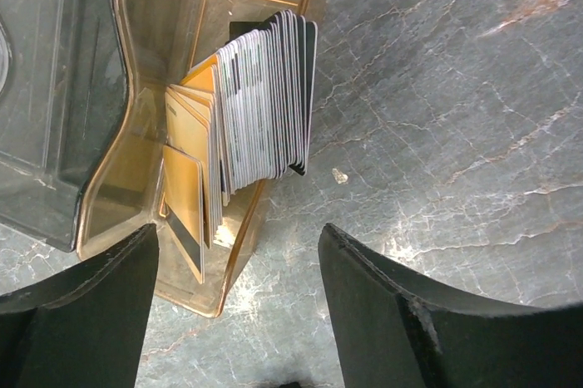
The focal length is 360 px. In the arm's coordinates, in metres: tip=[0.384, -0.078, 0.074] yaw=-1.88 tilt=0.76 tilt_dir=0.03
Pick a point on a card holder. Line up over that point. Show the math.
Card holder: pixel (174, 22)
Spot straight below the gripper: (272, 198)
Offset right in the picture ≈ -0.056 m
Offset up in the picture ≈ 0.100 m
Picture right, in the arm's axes = (cos(yaw), sin(yaw)) = (cos(-1.88), sin(-1.88)) = (-0.304, -0.953)
Picture up, in the arm's axes = (-sin(yaw), cos(yaw)) = (0.953, -0.304)
Move = offset right × picture right + offset up × picture up = -0.056 × (-0.304, -0.953) + 0.100 × (0.953, -0.304) = (0.112, 0.023) m
Goal = tip + move = (0.384, -0.078) + (0.112, 0.023) = (0.496, -0.055) m
Distance to move = √(0.112² + 0.023²) = 0.114 m
Already lined up (within 0.02 m)? 0.114 ≥ 0.02, so no
